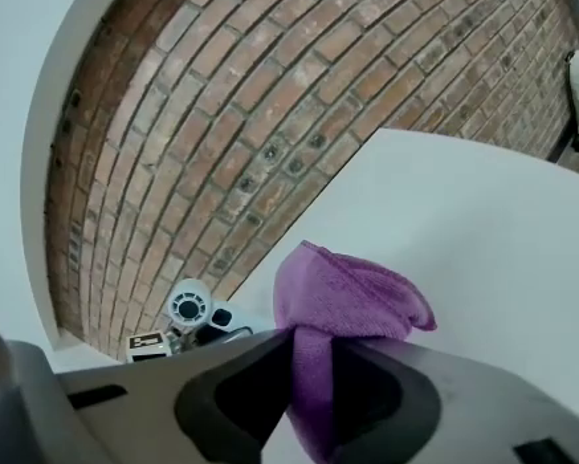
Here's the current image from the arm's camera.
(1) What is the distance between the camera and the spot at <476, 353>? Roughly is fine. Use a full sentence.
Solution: The distance between the lens and the spot at <476, 353> is 0.10 m.
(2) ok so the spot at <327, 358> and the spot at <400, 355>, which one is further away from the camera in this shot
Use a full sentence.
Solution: From the camera's viewpoint, the farther of the spot at <327, 358> and the spot at <400, 355> is the spot at <327, 358>.
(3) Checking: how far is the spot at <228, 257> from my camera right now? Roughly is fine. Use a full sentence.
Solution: The distance between the lens and the spot at <228, 257> is 0.57 m.
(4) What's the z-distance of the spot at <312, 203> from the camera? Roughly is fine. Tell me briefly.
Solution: The spot at <312, 203> sits 0.50 m from the camera.
